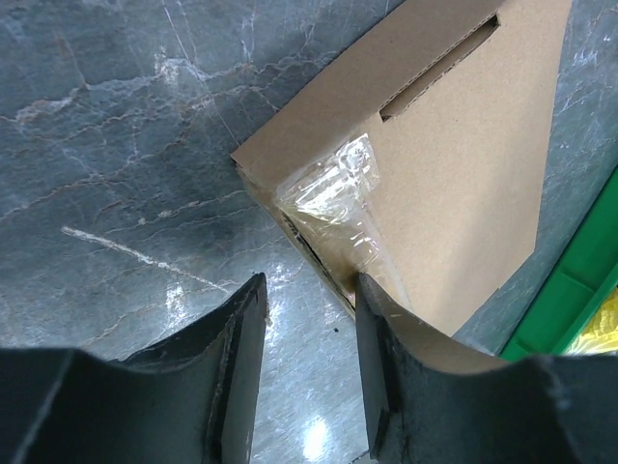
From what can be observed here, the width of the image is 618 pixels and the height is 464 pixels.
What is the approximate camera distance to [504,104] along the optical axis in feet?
0.470

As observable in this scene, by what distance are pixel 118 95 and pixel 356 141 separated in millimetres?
65

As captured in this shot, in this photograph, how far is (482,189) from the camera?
6.64 inches

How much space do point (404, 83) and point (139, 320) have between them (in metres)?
0.122

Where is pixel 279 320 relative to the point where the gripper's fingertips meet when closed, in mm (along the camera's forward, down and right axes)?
(40, 24, -15)

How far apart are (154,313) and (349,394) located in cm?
20.1

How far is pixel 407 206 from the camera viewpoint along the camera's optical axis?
0.139 meters

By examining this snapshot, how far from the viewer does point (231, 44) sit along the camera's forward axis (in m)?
0.107

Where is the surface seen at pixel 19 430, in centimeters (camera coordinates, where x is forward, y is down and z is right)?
(3.0, 1.6, -2.3)

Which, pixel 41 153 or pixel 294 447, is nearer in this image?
pixel 41 153

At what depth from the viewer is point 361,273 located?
14.2cm

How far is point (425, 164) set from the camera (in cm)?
13.4

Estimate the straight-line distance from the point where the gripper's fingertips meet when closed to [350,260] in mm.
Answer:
22

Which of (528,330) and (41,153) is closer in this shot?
(41,153)

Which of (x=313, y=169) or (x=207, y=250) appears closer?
(x=313, y=169)

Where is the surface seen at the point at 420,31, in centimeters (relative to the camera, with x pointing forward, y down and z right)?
(12.1, -6.5, 3.4)

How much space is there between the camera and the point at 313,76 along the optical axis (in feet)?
0.419

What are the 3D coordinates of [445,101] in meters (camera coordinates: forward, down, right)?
(0.122, -0.042, 0.042)

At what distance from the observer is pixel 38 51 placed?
0.084 meters

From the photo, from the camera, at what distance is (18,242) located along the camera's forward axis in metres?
0.101

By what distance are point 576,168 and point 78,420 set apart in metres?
0.395

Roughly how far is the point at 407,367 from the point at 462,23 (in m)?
0.105

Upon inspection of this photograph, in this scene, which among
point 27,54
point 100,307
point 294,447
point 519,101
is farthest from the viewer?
point 294,447

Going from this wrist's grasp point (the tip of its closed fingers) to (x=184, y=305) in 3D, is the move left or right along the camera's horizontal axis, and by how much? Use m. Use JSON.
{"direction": "left", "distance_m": 0.049}

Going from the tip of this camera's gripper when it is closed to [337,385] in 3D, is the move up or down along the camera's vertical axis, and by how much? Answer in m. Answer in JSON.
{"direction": "down", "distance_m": 0.090}

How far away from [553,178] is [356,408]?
0.824 ft

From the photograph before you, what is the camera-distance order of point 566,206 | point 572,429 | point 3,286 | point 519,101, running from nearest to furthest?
point 572,429 < point 3,286 < point 519,101 < point 566,206
